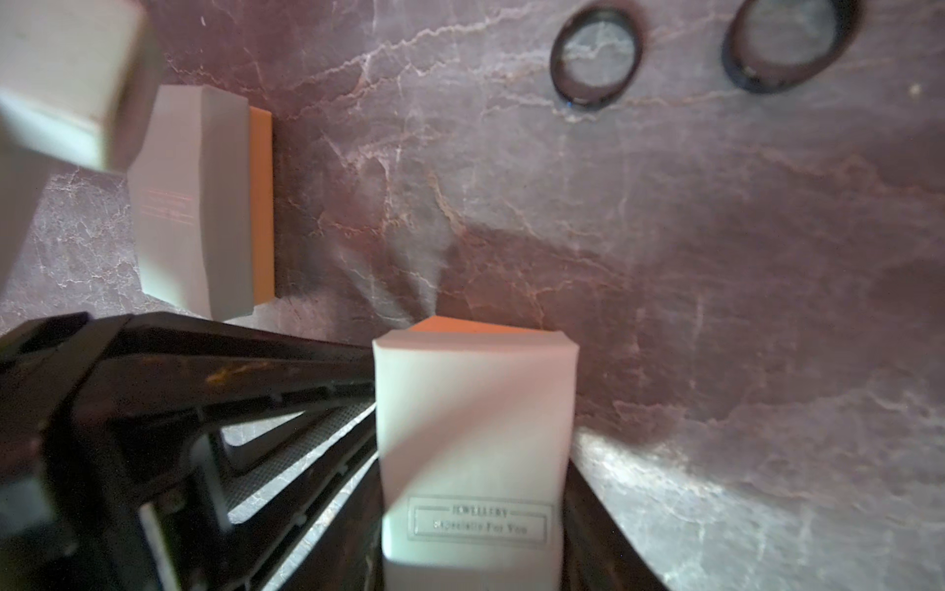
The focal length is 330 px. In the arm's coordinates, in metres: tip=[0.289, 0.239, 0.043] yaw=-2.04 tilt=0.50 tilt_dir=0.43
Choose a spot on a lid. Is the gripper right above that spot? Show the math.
Lid: at (476, 410)
Going straight down, the gripper lands at: (467, 478)
Offset right in the image ≈ 0.006 m
Offset up in the image ≈ 0.026 m
Image right, in the arm's axes = (cos(yaw), sin(yaw)) = (cos(-2.04), sin(-2.04)) = (-0.452, -0.892)
Image up, in the arm's axes = (-sin(yaw), cos(yaw)) = (0.892, -0.452)
Move = offset right × image right + offset up × image up = 0.006 × (-0.452, -0.892) + 0.026 × (0.892, -0.452) = (0.020, -0.017) m
New position = tip + move = (0.289, 0.239) + (0.020, -0.017) = (0.309, 0.222) m
Length of the move = √(0.020² + (-0.017)²) = 0.026 m
Lined up (within 0.02 m)? 0.026 ≥ 0.02, so no
